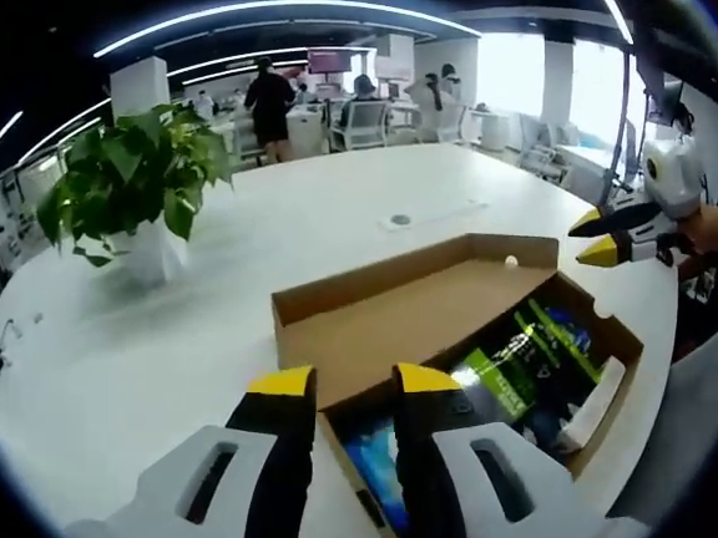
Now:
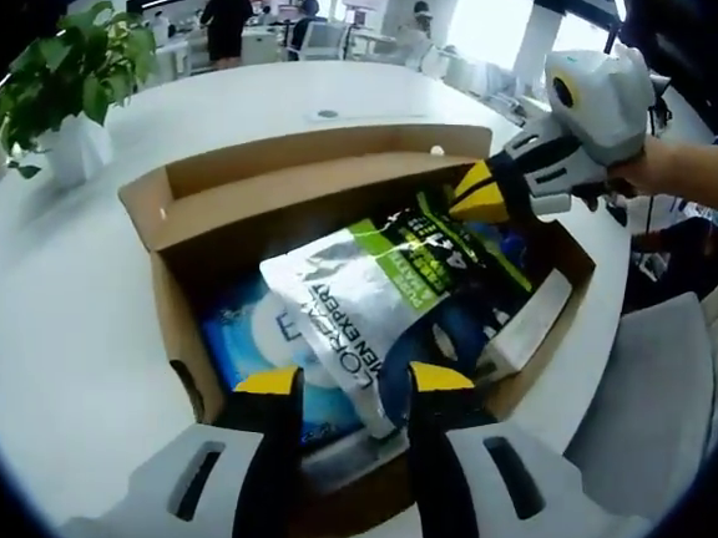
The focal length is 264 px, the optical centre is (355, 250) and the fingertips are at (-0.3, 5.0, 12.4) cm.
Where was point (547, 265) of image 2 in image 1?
[607, 352]
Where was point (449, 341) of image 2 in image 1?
[532, 434]
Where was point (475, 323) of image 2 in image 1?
[553, 418]
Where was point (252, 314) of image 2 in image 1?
[386, 437]
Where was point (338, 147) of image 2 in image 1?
[422, 266]
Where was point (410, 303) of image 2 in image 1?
[509, 414]
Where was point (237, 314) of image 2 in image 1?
[372, 437]
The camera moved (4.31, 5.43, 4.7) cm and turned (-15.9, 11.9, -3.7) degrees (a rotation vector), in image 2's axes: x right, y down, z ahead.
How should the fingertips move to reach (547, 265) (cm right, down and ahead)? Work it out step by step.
In image 1: (607, 352)
Lens distortion: too large to triangulate
Estimated depth ≈ 20.0 cm
Right of the camera ≈ 18.2 cm
Down from the camera ≈ 1.5 cm
Offset = (right, down, depth) - fingertips = (18.2, 1.5, 20.0) - (-0.3, 5.0, 12.4) = (18.5, -3.5, 7.6) cm
Between the fingers? no
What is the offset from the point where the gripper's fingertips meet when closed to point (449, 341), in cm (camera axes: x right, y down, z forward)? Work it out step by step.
In image 1: (532, 434)
Lens distortion: too large to triangulate
Estimated depth ≈ 14.4 cm
Right of the camera ≈ 5.6 cm
Down from the camera ≈ 5.5 cm
Offset = (right, down, depth) - fingertips = (5.6, 5.5, 14.4) - (-0.3, 5.0, 12.4) = (5.9, 0.5, 2.0) cm
Between the fingers? no
